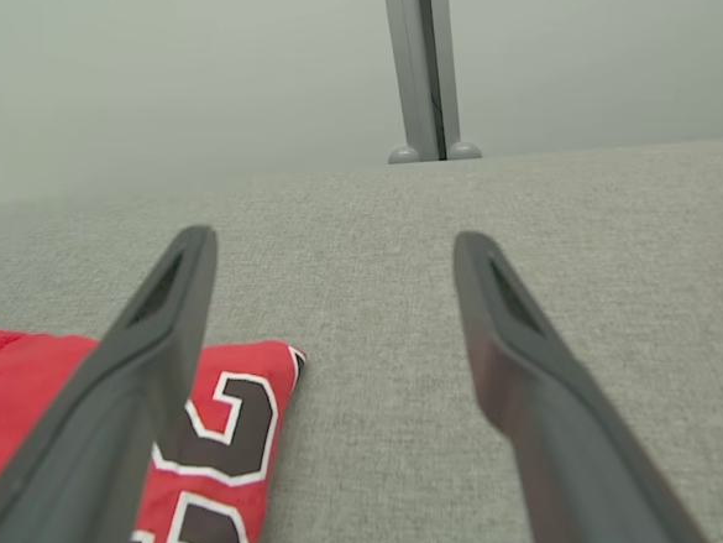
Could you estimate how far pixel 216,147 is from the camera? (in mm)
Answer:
771mm.
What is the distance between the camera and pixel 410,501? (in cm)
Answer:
20.0cm.
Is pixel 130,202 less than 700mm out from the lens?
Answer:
Yes.
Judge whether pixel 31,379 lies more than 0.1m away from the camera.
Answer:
Yes.
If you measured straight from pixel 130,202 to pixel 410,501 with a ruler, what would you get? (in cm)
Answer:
33.6cm.
